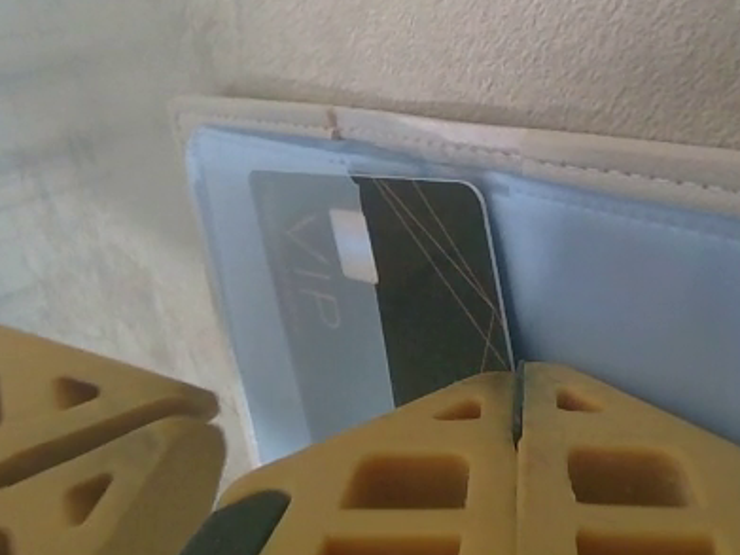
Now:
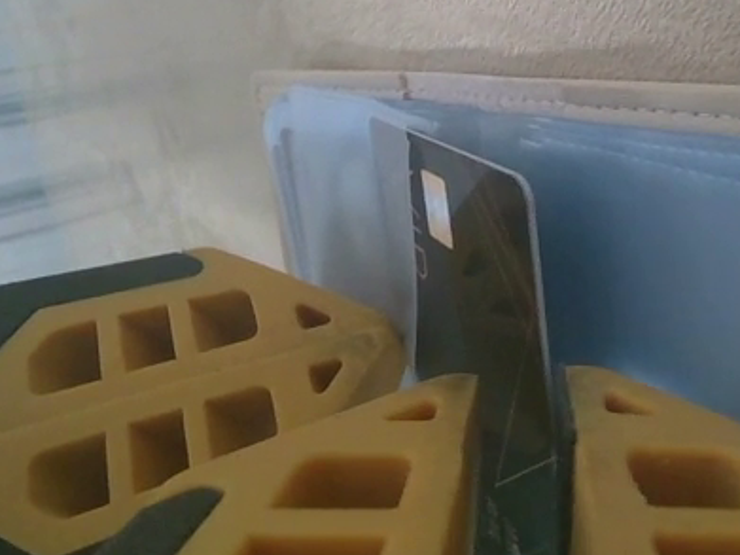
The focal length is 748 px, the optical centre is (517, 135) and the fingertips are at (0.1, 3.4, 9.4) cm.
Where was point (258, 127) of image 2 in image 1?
[179, 157]
